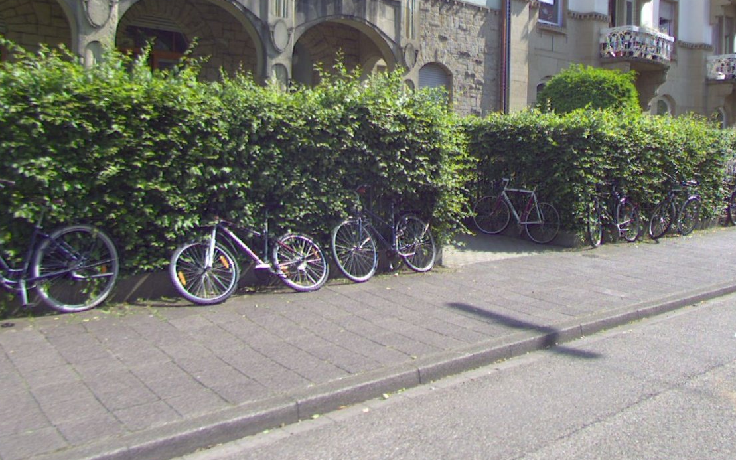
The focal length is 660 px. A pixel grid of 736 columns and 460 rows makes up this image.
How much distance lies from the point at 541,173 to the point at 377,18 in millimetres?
4328

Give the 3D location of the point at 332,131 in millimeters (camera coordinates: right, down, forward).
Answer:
(-391, -1041, 7135)

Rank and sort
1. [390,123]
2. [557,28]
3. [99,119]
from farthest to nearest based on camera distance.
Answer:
[557,28] → [390,123] → [99,119]

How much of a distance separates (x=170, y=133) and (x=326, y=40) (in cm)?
813

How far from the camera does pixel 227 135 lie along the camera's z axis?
611cm

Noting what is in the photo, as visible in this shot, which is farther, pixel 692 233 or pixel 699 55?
pixel 699 55

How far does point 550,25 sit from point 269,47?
11162mm

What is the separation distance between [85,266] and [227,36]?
765 cm

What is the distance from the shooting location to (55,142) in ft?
18.0

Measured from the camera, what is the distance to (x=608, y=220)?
11.0 metres

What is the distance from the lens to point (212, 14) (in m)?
12.0

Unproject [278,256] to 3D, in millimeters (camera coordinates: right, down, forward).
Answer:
(-929, 261, 6908)

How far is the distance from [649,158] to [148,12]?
30.3ft

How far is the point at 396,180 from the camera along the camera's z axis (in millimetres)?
7743

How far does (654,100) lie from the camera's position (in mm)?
22246

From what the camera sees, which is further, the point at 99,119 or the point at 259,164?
the point at 259,164

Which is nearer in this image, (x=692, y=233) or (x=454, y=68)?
(x=692, y=233)

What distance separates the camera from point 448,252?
936cm

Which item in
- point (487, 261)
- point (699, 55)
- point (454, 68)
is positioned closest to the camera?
point (487, 261)

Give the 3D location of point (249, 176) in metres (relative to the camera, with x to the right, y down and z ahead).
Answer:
(-1.26, -0.55, 6.95)

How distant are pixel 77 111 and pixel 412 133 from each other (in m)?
3.62

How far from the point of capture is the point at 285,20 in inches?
441

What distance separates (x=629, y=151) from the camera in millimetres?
11129
